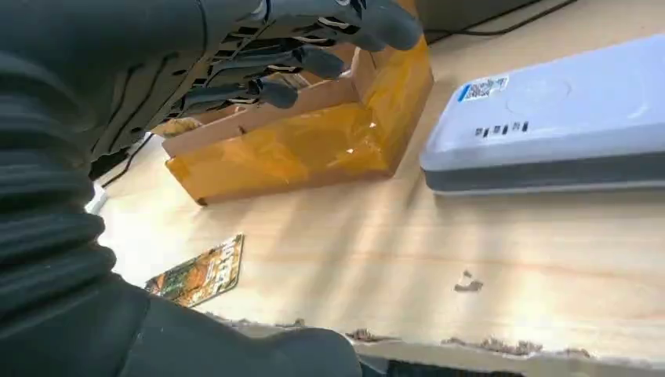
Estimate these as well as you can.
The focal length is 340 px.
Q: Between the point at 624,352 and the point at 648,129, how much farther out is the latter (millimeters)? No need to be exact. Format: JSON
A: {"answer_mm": 24}
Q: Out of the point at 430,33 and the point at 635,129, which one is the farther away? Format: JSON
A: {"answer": "point at 430,33"}
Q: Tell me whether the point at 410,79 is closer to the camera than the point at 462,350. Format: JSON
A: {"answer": false}
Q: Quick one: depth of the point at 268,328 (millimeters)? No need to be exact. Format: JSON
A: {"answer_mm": 177}
